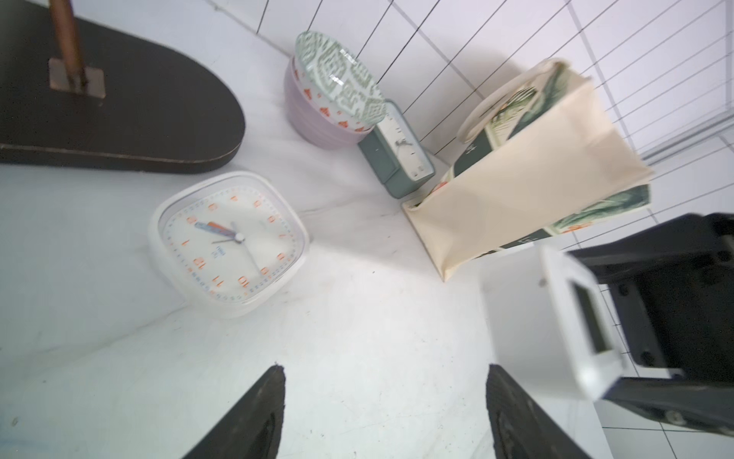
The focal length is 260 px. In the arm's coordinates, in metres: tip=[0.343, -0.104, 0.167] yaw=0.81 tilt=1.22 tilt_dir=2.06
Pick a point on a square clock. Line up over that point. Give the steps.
Square clock: pixel (228, 242)
Where the gripper would land: (247, 403)
Offset right in the image ≈ -0.051 m
Offset up in the image ≈ 0.090 m
Image right, in the arm's axes = (cos(yaw), sin(yaw)) = (cos(0.81), sin(0.81)) = (0.689, 0.724)
Image up, in the arm's axes = (-sin(yaw), cos(yaw)) = (-0.724, 0.689)
Move = offset right × image right + offset up × image up = -0.051 × (0.689, 0.724) + 0.090 × (-0.724, 0.689) = (-0.100, 0.025) m
Target = tip + move = (0.343, -0.104) + (-0.100, 0.025) = (0.243, -0.079) m
Distance to move = √((-0.100)² + 0.025²) = 0.103 m
Lined up before the move (within 0.02 m)? 0.103 ≥ 0.02, so no
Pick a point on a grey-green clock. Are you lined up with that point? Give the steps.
Grey-green clock: pixel (397, 155)
Where the gripper would land: (247, 403)
Offset right in the image ≈ 0.111 m
Offset up in the image ≈ 0.294 m
Image right, in the arm's axes = (cos(yaw), sin(yaw)) = (cos(0.81), sin(0.81)) = (0.689, 0.724)
Image up, in the arm's axes = (-sin(yaw), cos(yaw)) = (-0.724, 0.689)
Move = offset right × image right + offset up × image up = 0.111 × (0.689, 0.724) + 0.294 × (-0.724, 0.689) = (-0.136, 0.283) m
Target = tip + move = (0.343, -0.104) + (-0.136, 0.283) = (0.207, 0.179) m
Distance to move = √((-0.136)² + 0.283²) = 0.314 m
Lined up (within 0.02 m)? 0.314 ≥ 0.02, so no
